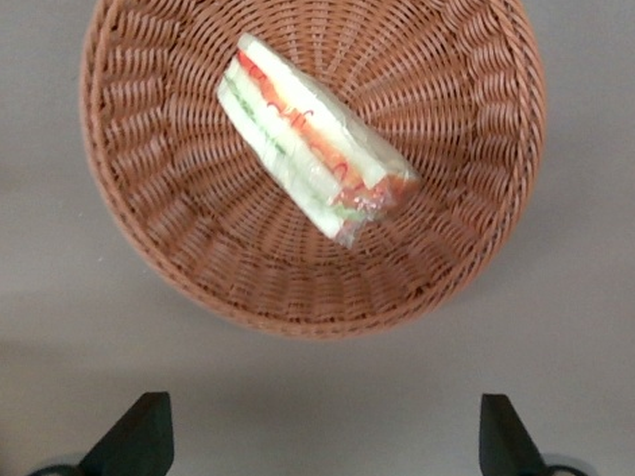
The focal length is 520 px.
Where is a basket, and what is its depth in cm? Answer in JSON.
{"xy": [148, 77], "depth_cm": 35.2}
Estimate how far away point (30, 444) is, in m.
0.479
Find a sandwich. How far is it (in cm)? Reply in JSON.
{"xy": [310, 158], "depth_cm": 28.0}
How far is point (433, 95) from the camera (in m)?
0.357
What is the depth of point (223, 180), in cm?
38.3
